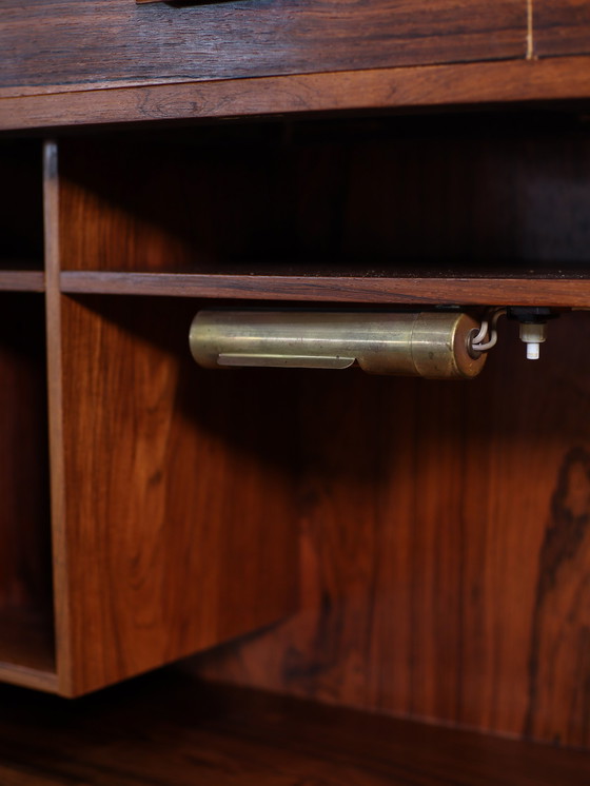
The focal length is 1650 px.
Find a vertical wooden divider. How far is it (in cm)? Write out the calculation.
Pixel: (56, 415)
Opposite edges: (47, 141), (64, 689)
Span in pixels = √((64 − 47)² + (689 − 141)²) = 548 px
Actual span ≈ 39.6 cm
Depth = focal length × actual span ÷ span in pixels = 1650 × 39.6 ÷ 548 = 119.2 cm
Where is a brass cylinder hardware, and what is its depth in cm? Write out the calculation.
Pixel: (339, 341)
Opposite edges: (190, 335), (485, 356)
Span in pixels = √((485 − 190)² + (356 − 335)²) = 296 px
Actual span ≈ 19.8 cm
Depth = focal length × actual span ÷ span in pixels = 1650 × 19.8 ÷ 296 = 110.4 cm
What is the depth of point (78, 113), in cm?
110.5
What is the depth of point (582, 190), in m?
1.268
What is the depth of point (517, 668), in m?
1.333
